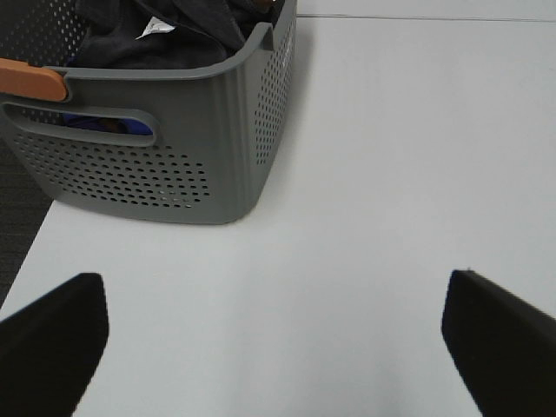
### Would you say the spot at pixel (251, 379) or the spot at pixel (390, 156) is farther from the camera?
spot at pixel (390, 156)

### How far from the camera would you say the spot at pixel (425, 219) is? In cm, please. Just the number.
43.2

### Distance of the spot at pixel (552, 36) from camera < 100 cm? True or false?
True.

### What depth does the camera see the spot at pixel (498, 13) at? In cm, please. Just the number.
67.5

